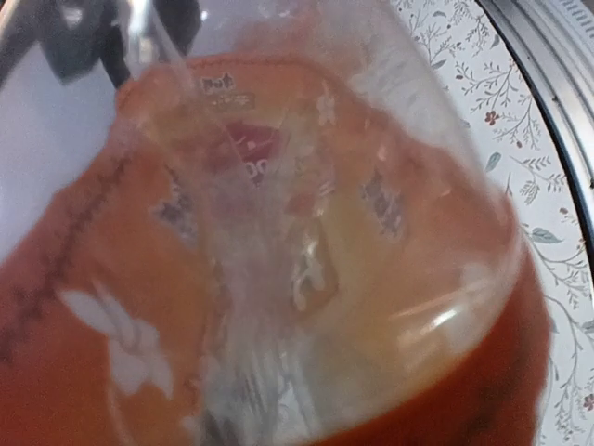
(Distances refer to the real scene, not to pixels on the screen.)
spatial distance the point at (528, 101) to the point at (562, 210) - 5.1 inches
straight-line distance the point at (569, 189) to the point at (485, 59) - 7.9 inches
the point at (549, 298) depth - 8.6 inches
lens-to-point at (518, 189) distance - 10.5 inches
the point at (528, 101) camera depth - 10.6 inches
